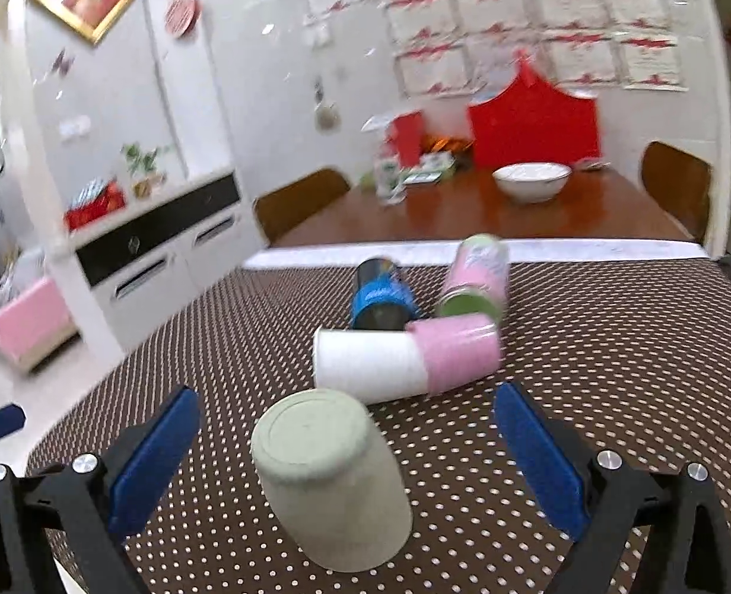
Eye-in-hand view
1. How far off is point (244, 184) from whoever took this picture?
about 1597mm
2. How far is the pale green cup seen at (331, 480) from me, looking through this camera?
about 140mm
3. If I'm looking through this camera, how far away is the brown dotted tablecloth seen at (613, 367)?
about 265mm
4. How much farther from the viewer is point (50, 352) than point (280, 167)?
about 493mm
